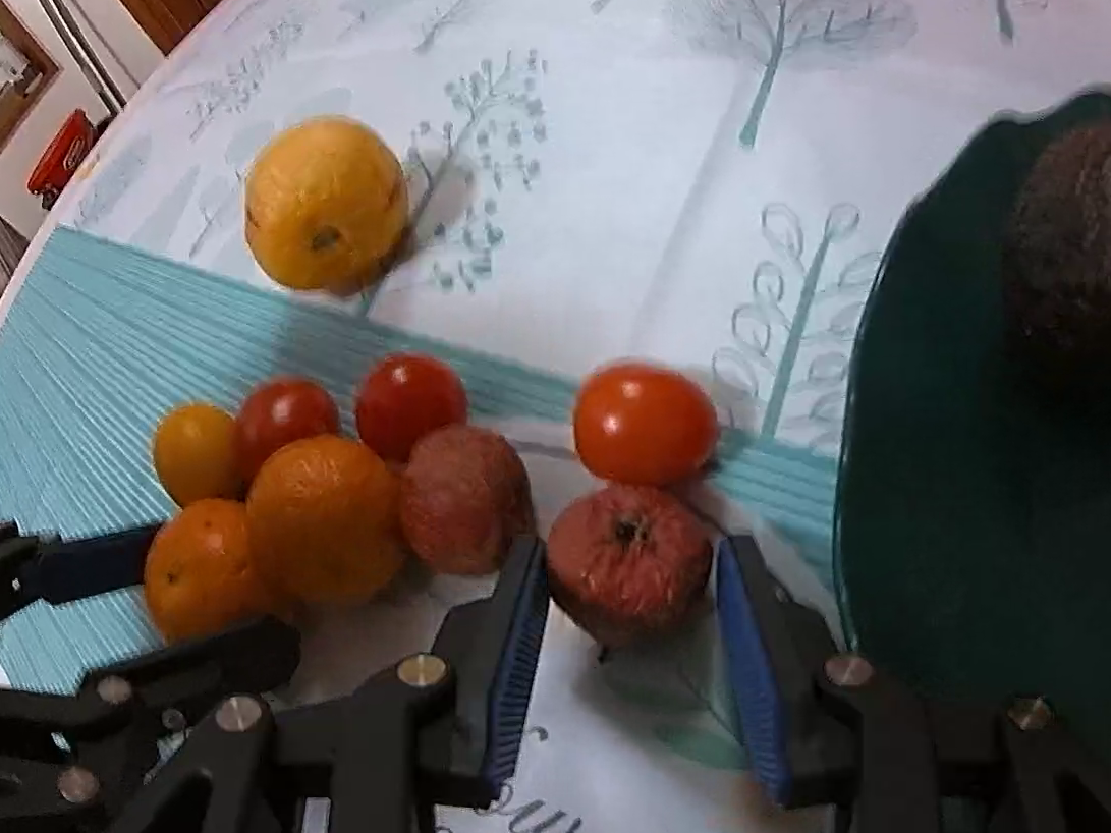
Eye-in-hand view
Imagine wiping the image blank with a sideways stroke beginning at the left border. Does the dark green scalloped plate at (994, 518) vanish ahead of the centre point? no
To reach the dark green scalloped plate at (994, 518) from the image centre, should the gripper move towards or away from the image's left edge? away from
